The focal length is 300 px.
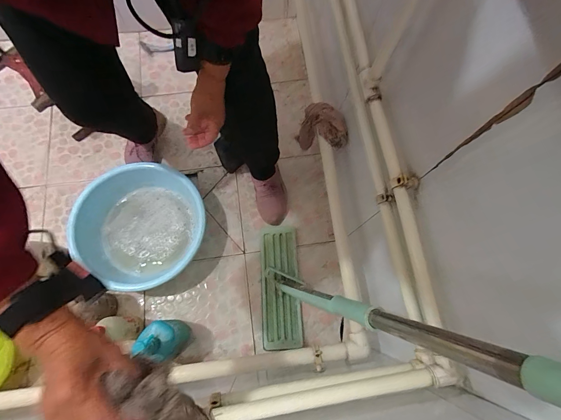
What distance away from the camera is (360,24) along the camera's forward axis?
0.545 m

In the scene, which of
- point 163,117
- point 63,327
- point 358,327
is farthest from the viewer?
point 163,117

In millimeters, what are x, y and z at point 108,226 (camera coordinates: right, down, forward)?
(-516, 48, 910)

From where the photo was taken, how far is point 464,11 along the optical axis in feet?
1.081

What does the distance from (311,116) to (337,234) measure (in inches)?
11.73

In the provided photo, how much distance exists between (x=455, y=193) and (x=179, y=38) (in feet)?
1.396

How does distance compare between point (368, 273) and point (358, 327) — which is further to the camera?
point (368, 273)

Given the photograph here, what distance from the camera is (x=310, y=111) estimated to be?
75.5 centimetres

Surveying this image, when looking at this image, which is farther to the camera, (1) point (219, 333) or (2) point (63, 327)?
(1) point (219, 333)

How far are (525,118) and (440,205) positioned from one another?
0.155m

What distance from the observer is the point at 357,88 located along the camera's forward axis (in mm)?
566

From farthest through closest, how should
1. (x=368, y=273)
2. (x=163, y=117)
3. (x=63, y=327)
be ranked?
(x=163, y=117), (x=368, y=273), (x=63, y=327)

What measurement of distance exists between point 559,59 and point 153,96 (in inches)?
41.77

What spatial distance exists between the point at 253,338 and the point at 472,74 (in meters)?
0.776

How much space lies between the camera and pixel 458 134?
1.187ft

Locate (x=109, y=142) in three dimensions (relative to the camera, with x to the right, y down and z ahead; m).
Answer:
(-0.568, -0.225, 1.005)

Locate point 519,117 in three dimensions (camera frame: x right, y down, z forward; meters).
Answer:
(0.226, -0.088, 0.287)

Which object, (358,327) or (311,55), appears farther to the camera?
(311,55)

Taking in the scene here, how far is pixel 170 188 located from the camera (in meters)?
0.898

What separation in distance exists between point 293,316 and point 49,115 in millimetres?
1026

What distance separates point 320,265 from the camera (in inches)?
36.93

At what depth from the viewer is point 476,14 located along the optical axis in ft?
1.020

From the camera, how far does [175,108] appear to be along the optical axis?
3.395ft
